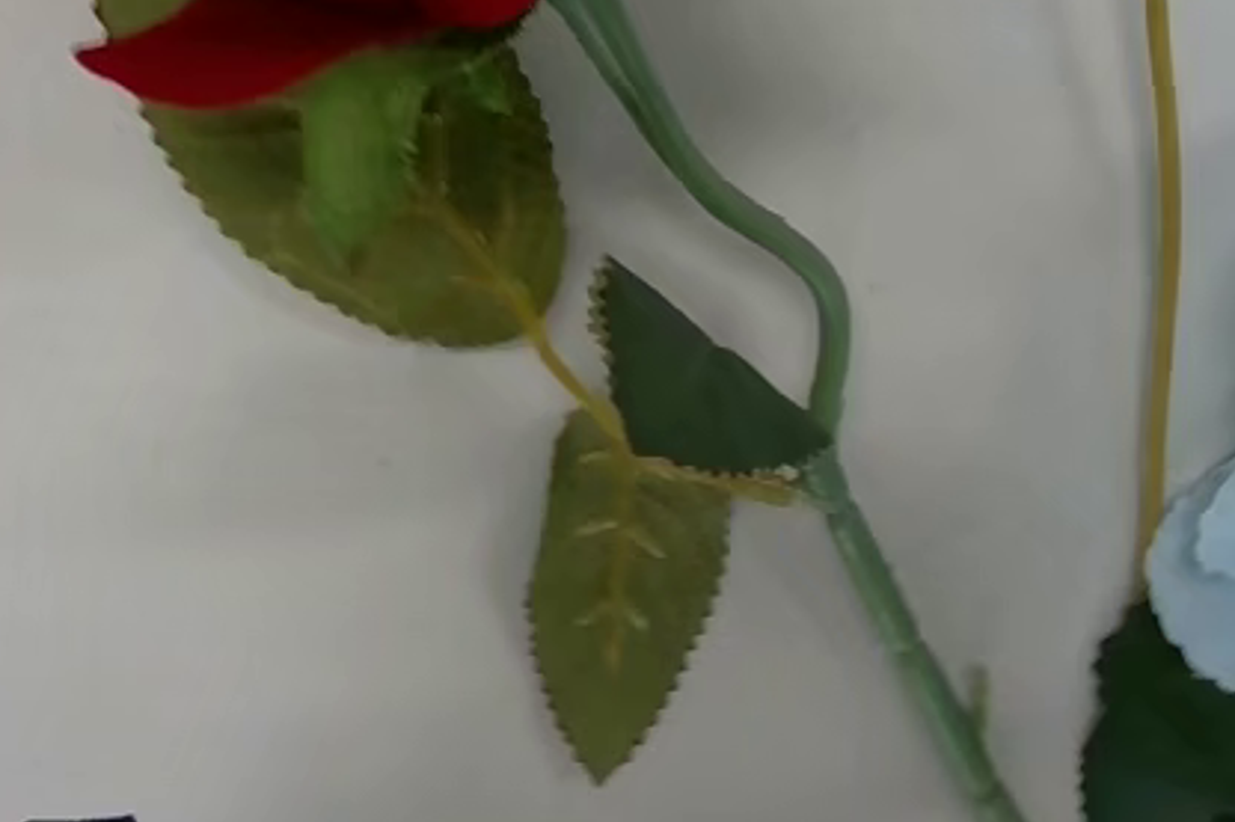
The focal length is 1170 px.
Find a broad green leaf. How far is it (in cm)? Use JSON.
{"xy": [621, 583], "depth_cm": 17.2}
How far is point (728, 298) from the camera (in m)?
0.168
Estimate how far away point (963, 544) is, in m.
0.185
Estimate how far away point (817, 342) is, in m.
0.172
